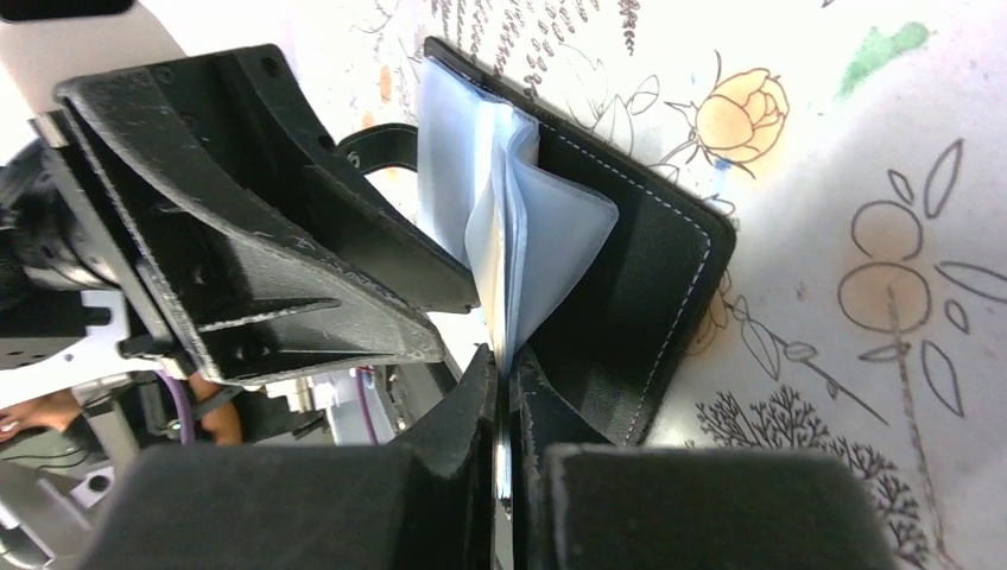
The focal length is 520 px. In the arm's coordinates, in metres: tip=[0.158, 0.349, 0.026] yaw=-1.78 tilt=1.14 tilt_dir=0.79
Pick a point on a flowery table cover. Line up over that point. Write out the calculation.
Flowery table cover: at (812, 107)
Spot straight below the gripper: (554, 341)
Offset right in the image ≈ 0.064 m
Offset up in the image ≈ 0.068 m
Image right, in the arm's axes = (cos(yaw), sin(yaw)) = (cos(-1.78), sin(-1.78)) = (-0.208, -0.978)
Image up, in the arm's axes = (-sin(yaw), cos(yaw)) = (0.978, -0.208)
Move = offset right × image right + offset up × image up = 0.064 × (-0.208, -0.978) + 0.068 × (0.978, -0.208) = (0.053, -0.077) m
Goal = tip + move = (0.158, 0.349) + (0.053, -0.077) = (0.211, 0.272) m
Length of the move = √(0.053² + (-0.077)²) = 0.093 m
Lined up already (within 0.02 m)? 0.093 ≥ 0.02, so no
